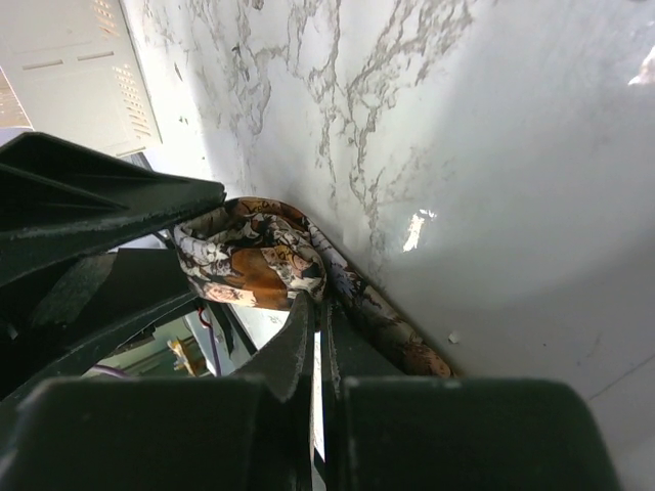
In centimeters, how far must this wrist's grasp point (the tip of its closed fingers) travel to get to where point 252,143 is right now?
7.3

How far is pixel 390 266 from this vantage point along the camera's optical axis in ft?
0.373

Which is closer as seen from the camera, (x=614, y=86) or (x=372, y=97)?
(x=614, y=86)

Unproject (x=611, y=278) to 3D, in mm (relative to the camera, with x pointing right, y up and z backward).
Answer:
(44, -5, -61)

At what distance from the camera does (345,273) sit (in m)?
0.132

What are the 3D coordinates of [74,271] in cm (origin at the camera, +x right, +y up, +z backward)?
(-11.5, -1.2, -18.2)

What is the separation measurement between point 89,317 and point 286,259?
89mm

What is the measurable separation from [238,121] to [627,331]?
0.512 ft

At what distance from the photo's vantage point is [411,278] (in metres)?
0.107

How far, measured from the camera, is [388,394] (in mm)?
33

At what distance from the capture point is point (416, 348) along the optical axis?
0.367 ft

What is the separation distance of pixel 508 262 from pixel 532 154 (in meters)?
0.022

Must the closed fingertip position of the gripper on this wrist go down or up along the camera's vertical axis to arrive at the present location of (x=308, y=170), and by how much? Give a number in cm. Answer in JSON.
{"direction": "up", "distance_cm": 4.6}

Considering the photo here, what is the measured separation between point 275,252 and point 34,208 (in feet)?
0.294

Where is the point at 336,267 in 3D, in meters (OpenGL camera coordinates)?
(0.004, -0.007, -0.137)

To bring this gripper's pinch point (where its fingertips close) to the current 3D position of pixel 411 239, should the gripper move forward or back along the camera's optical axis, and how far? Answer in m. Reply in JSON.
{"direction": "back", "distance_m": 0.048}

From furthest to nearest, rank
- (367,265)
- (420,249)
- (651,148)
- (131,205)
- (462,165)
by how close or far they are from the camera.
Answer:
1. (131,205)
2. (367,265)
3. (420,249)
4. (462,165)
5. (651,148)

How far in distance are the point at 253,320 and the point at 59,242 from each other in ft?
0.640

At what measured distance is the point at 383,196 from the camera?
0.341ft

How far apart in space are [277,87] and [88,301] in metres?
0.120

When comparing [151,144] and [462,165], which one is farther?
[151,144]

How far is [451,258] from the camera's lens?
90 millimetres

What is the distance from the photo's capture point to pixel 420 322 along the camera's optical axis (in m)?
0.112

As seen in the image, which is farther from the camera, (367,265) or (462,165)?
(367,265)

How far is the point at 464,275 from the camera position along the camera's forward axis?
0.293ft

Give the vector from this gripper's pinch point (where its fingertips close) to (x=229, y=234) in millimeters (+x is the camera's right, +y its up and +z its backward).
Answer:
(-35, 25, -5)

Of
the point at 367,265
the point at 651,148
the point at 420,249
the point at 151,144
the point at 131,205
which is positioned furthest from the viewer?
the point at 151,144
